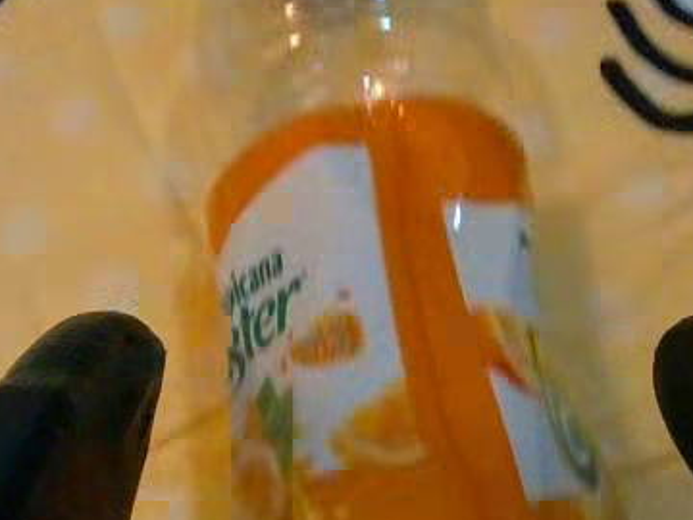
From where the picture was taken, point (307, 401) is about 10.1 centimeters away.
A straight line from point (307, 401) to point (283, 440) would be 0.6 centimeters long.
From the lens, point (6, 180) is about 16.6 centimeters away.
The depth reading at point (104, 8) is 18.8 centimeters.
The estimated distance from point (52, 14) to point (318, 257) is 11.8 centimeters.
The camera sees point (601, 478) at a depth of 10.9 centimeters.
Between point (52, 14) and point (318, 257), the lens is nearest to point (318, 257).
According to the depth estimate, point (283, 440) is 10.0 centimeters from the camera.
